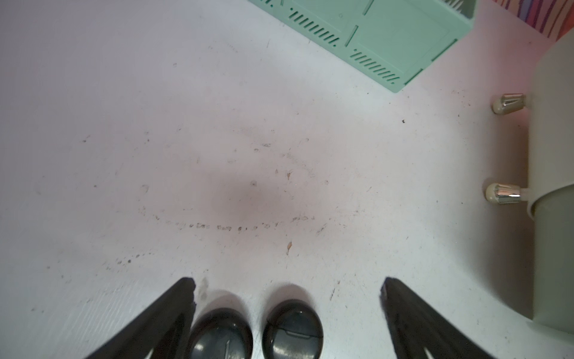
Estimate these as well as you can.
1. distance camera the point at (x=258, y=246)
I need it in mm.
The point at (x=258, y=246) sits about 177 millimetres away.
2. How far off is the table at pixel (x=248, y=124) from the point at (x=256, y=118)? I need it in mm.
About 10 millimetres, straight-line.
